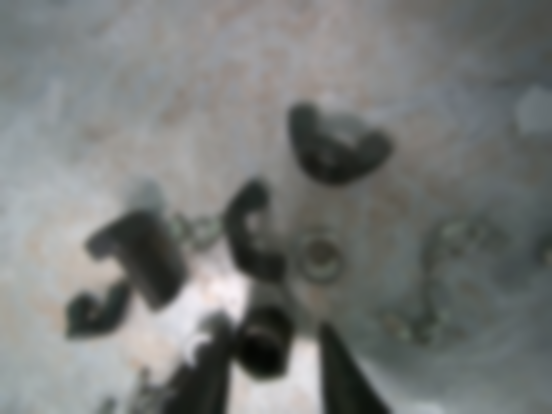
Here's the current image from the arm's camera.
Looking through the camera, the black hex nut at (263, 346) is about 4 inches away.
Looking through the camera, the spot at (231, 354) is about 4 inches away.
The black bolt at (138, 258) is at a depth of 4 inches.
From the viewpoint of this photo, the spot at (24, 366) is 5 inches away.
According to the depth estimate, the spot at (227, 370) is 3 inches from the camera.
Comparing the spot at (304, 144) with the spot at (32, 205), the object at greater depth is the spot at (32, 205).
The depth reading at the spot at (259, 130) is 4 inches.
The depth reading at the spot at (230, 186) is 4 inches.
